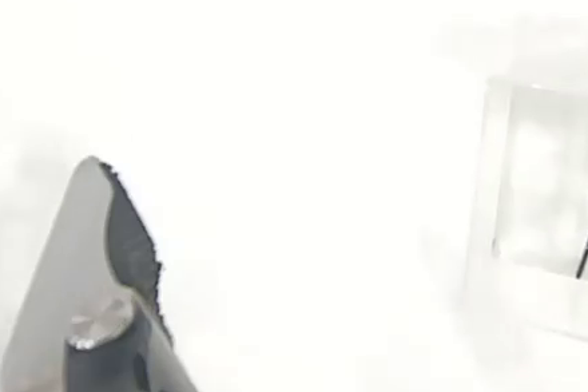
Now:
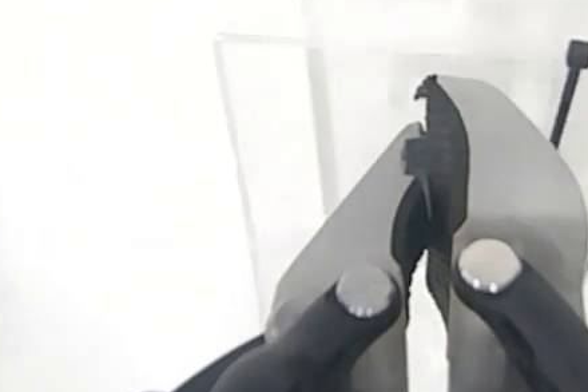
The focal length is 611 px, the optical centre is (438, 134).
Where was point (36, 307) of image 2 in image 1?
[248, 278]
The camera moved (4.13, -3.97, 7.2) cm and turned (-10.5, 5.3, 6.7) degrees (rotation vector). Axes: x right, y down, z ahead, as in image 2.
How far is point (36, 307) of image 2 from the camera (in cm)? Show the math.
Match in image 1: (248, 278)
Lens distortion: too large to triangulate
Estimated depth ≈ 24.1 cm
